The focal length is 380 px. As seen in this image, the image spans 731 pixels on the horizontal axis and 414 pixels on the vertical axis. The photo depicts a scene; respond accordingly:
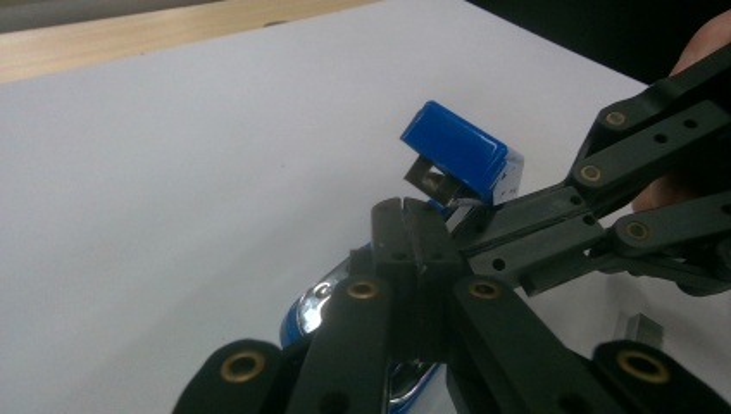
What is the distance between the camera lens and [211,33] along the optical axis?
321 mm

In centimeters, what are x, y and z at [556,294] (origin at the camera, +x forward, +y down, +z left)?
(18.8, 4.4, -9.6)

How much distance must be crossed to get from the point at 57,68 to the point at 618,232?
1.079 ft

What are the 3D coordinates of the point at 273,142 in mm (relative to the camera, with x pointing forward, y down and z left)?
(219, -38, 54)

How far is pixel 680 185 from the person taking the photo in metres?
0.121

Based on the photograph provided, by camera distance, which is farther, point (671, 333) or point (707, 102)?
point (671, 333)

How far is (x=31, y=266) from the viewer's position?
0.142 m

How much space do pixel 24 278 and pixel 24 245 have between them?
16 mm

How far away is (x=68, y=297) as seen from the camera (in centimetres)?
13.7

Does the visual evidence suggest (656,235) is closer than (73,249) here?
Yes

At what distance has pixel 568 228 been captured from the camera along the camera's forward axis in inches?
3.96

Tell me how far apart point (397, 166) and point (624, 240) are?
0.474ft

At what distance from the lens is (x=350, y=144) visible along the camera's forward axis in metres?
0.234

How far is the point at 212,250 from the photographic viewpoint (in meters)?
0.163

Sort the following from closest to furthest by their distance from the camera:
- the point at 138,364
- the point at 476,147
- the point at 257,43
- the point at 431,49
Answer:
the point at 476,147 → the point at 138,364 → the point at 257,43 → the point at 431,49

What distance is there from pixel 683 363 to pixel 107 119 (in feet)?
1.041

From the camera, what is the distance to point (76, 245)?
151 millimetres

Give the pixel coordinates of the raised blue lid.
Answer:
(457, 154)
